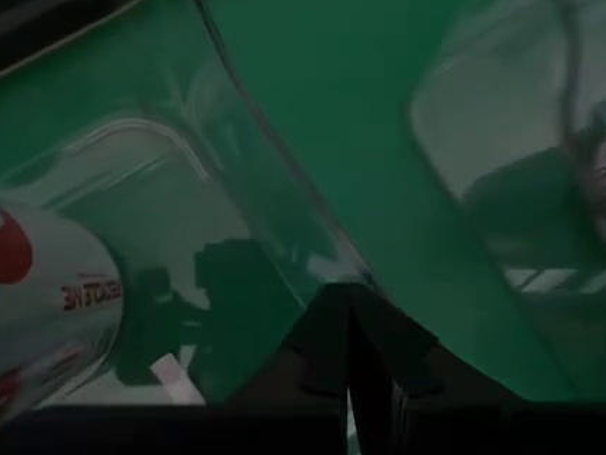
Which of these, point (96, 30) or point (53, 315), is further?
point (96, 30)

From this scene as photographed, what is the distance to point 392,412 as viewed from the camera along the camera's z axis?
0.068m

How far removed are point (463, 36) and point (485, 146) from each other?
0.052m

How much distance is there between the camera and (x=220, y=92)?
0.194 metres

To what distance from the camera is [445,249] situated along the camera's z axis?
0.201 meters

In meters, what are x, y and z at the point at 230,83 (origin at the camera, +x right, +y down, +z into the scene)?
(-0.031, -0.061, 0.195)

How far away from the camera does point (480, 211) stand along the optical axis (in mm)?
205

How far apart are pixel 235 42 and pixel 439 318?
147mm

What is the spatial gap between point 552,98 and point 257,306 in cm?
16.5

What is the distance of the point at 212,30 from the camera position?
0.196 meters

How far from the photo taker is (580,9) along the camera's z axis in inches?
8.67

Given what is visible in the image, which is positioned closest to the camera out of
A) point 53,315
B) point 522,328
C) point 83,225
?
point 53,315

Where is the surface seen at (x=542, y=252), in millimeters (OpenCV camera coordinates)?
(107, 11, 207)

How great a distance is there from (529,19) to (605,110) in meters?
0.056

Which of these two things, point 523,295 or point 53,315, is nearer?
point 53,315

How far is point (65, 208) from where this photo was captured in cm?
18.2

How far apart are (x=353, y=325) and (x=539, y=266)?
154 millimetres

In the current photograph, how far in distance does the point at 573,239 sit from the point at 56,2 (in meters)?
0.241

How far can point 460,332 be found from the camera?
0.652 feet

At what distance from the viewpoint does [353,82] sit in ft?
0.664

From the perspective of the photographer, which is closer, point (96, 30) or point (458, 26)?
point (96, 30)

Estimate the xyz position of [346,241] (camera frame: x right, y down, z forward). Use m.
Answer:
(0.018, 0.006, 0.196)

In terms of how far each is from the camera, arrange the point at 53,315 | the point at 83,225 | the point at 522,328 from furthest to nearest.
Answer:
the point at 522,328, the point at 83,225, the point at 53,315
